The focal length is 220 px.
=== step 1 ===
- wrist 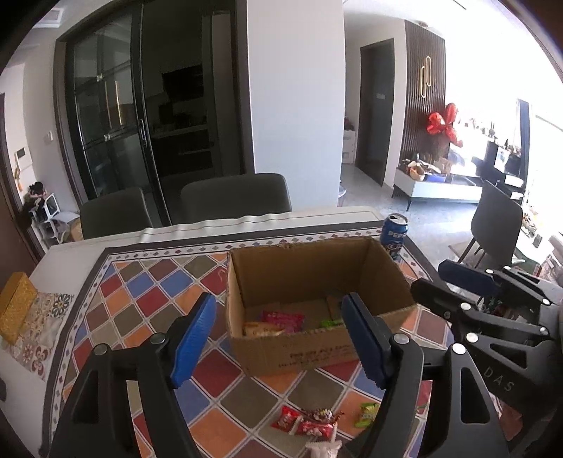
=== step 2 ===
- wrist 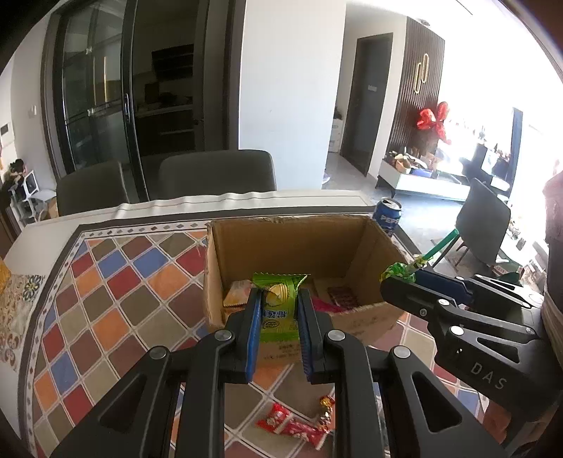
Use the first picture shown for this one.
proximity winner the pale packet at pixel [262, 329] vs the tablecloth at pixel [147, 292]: The pale packet.
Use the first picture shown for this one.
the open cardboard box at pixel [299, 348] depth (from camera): 227 mm.
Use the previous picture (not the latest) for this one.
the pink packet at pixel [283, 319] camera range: 344 mm.
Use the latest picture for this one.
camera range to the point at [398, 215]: 421 mm.
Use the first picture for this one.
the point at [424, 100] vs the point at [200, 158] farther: The point at [200, 158].
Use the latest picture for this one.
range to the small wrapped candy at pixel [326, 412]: 203 mm.
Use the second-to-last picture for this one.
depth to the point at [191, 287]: 448 mm.
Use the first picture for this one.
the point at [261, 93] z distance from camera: 1046 mm.
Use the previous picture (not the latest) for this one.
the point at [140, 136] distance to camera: 1138 mm.
